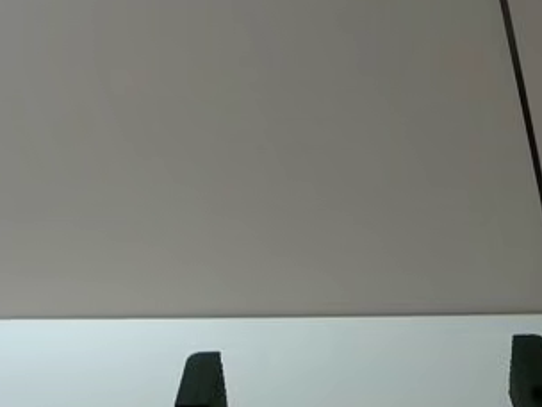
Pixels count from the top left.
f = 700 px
<question>How far from the surface at [339, 257] is the surface at [425, 311], in cm? Round it. Format: JSON</question>
<answer>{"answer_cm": 8}</answer>
<question>What's the z-distance of the surface at [537, 106] from the camera, in cm? Round it. Format: JSON</question>
<answer>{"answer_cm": 40}</answer>
<question>What's the distance to the surface at [250, 386] from the camera position, in cm? Round it. Format: JSON</question>
<answer>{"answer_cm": 56}</answer>
<question>From this vantage point, how far off is the surface at [418, 252], in cm? Round it. Format: JSON</question>
<answer>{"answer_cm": 51}</answer>
<question>Give me the depth of the surface at [350, 293]. [cm] Round it. Format: JSON</question>
<answer>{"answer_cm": 56}</answer>
<question>What is the direct line distance between the surface at [273, 340] and the surface at [350, 293], in cm? Round it. Format: JSON</question>
<answer>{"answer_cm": 8}</answer>
<question>What's the z-distance of the surface at [425, 311] from the camera, in cm? Round it. Format: JSON</question>
<answer>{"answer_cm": 54}</answer>
